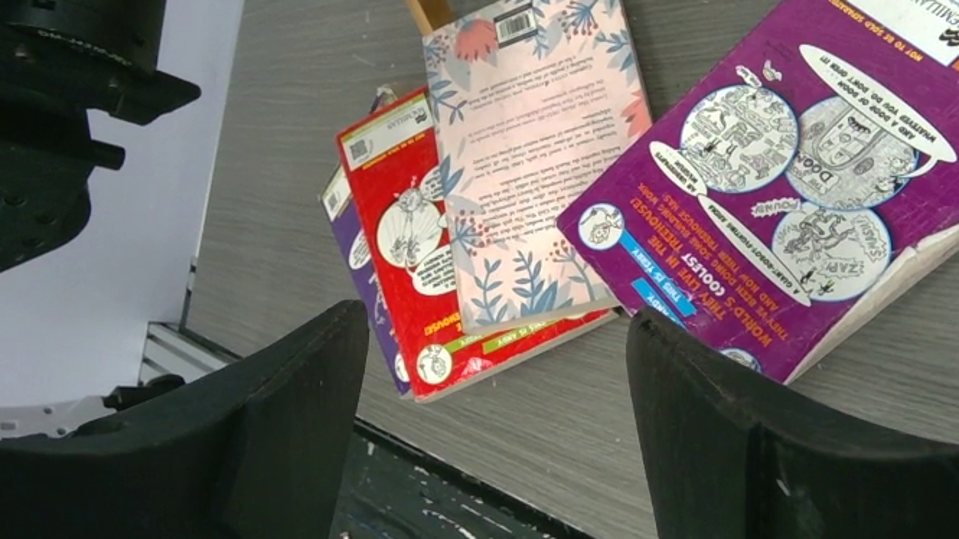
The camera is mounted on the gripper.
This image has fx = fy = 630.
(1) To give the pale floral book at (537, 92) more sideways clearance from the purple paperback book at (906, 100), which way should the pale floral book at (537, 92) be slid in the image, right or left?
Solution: left
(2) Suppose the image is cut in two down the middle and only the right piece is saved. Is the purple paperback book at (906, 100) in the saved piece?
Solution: yes
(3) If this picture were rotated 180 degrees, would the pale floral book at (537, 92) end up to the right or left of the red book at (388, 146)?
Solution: left
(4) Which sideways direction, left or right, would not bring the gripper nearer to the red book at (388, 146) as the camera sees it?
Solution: right
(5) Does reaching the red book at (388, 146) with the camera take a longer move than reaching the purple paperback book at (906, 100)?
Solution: yes
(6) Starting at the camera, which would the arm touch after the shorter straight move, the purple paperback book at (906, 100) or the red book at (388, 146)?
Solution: the purple paperback book
